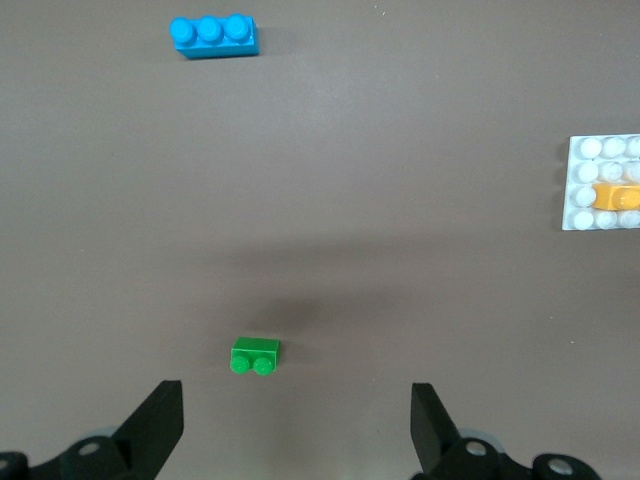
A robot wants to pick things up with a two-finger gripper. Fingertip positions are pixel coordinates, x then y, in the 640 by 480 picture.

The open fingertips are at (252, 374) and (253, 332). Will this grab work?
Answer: Yes

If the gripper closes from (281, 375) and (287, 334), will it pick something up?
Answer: No

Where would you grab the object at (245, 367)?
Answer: [[254, 373], [258, 332]]

